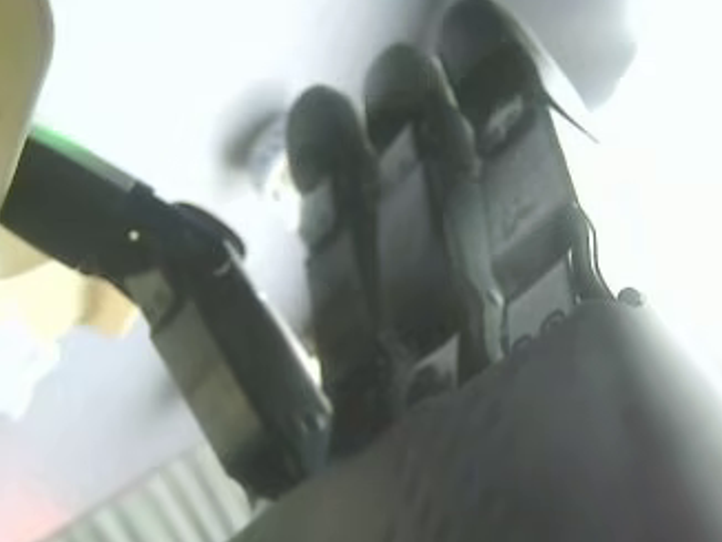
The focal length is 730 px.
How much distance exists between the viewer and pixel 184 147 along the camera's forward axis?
0.268 m

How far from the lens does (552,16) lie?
1.117 feet

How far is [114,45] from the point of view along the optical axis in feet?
0.677

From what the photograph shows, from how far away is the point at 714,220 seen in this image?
36.3 centimetres

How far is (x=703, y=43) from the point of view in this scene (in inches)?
12.28

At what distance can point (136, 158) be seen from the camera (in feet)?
0.812

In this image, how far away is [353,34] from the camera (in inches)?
12.49

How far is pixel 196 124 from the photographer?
0.869 feet
